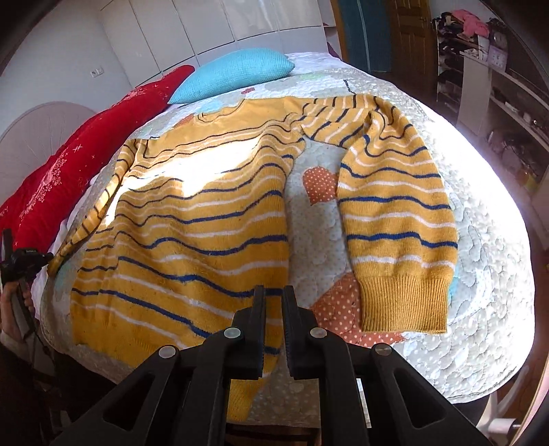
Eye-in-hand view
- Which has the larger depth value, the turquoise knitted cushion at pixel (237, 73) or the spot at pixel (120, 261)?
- The turquoise knitted cushion at pixel (237, 73)
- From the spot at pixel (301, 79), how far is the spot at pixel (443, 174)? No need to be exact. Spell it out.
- Forty-six centimetres
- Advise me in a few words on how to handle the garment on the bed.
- Grasp gently and avoid stretching the fabric.
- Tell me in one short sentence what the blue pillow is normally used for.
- It is used to support the head or back while resting.
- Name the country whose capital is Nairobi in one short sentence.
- Nairobi is the capital of Kenya.
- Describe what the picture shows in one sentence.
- A striped long-sleeved top is spread out on a bed with a patterned cover, with black gripper fingers in the foreground.
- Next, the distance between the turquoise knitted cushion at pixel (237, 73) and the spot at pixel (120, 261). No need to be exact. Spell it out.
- Sixty-two centimetres
